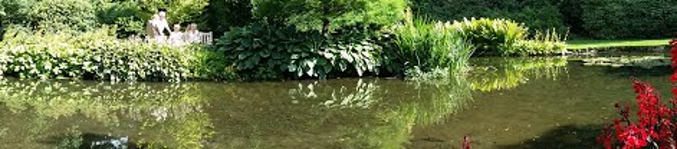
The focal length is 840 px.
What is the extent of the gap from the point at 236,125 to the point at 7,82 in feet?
22.5

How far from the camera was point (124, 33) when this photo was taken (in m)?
23.7

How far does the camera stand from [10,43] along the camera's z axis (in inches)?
631

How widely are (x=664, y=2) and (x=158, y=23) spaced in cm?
1283

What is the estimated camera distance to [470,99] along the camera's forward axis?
34.6 ft

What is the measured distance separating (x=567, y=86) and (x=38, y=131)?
22.2 ft

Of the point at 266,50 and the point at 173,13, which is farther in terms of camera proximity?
the point at 173,13

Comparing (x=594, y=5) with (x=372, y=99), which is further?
(x=594, y=5)

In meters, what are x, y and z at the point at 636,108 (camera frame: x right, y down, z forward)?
(3.17, 0.36, 8.84)

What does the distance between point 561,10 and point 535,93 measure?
13886mm

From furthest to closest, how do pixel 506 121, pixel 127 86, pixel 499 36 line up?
pixel 499 36 > pixel 127 86 > pixel 506 121

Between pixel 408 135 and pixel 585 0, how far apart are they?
1664 cm

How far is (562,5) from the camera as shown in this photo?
2393 cm

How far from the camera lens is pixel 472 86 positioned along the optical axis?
12.0m

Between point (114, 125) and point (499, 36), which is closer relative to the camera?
point (114, 125)

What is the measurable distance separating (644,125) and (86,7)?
61.1ft

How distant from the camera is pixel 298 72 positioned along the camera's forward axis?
44.0 feet

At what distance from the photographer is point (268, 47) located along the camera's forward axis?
13.7 metres

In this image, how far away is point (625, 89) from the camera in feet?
35.5

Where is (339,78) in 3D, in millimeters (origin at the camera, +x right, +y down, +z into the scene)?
(32, 55, 13746)

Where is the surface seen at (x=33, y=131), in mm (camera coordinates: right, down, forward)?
(-3129, 579, 8877)

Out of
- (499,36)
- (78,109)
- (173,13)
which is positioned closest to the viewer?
(78,109)

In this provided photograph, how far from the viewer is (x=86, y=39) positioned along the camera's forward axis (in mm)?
15567
